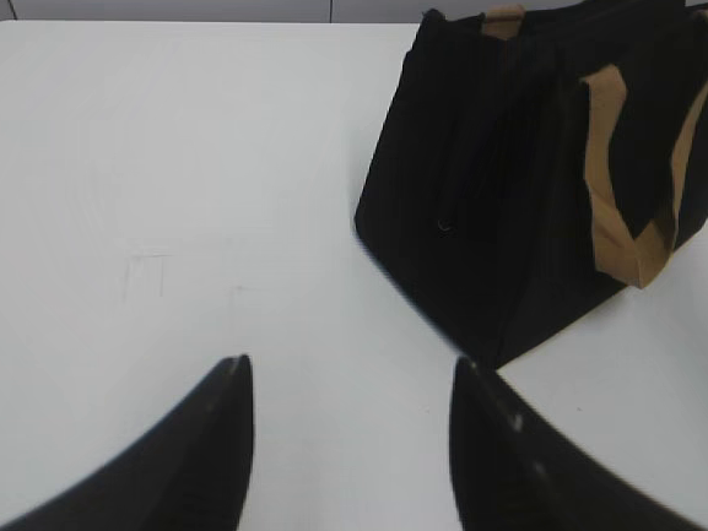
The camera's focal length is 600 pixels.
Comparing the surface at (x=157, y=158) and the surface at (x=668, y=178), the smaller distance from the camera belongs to the surface at (x=668, y=178).
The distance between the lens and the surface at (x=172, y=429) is 3.5 inches.
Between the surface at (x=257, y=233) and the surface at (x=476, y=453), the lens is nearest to the surface at (x=476, y=453).
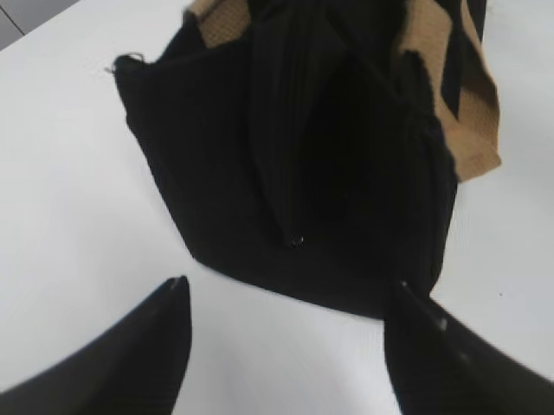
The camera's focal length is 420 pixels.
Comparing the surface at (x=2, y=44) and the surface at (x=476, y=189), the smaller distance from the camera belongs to the surface at (x=476, y=189).
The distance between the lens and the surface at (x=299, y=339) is 9.5 inches.
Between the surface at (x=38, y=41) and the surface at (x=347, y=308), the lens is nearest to the surface at (x=347, y=308).
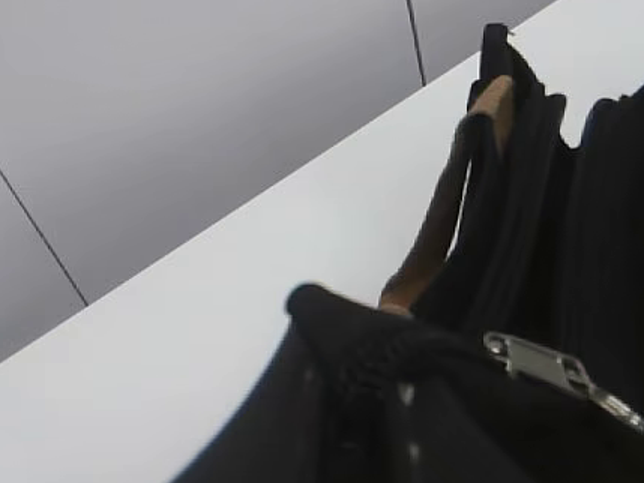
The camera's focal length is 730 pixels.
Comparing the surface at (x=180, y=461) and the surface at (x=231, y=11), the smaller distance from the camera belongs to the surface at (x=180, y=461).
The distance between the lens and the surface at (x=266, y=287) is 17.5 inches.
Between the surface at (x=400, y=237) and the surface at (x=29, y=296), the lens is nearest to the surface at (x=400, y=237).
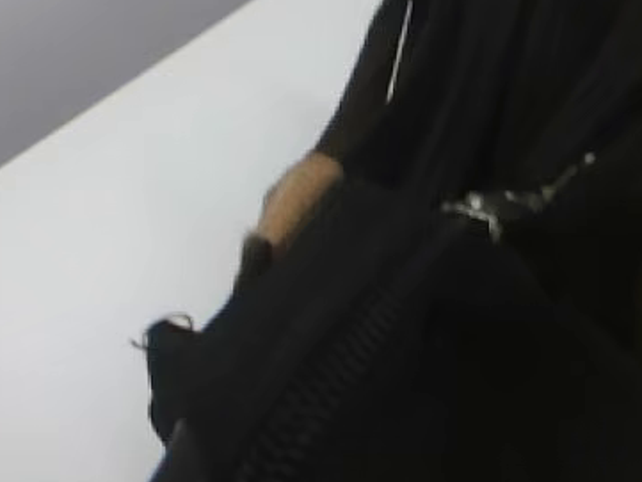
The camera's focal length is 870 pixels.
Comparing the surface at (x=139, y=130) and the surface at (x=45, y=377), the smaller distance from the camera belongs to the surface at (x=45, y=377).
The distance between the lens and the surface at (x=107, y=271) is 14.5 inches.
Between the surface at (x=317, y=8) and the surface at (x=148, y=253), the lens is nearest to the surface at (x=148, y=253).
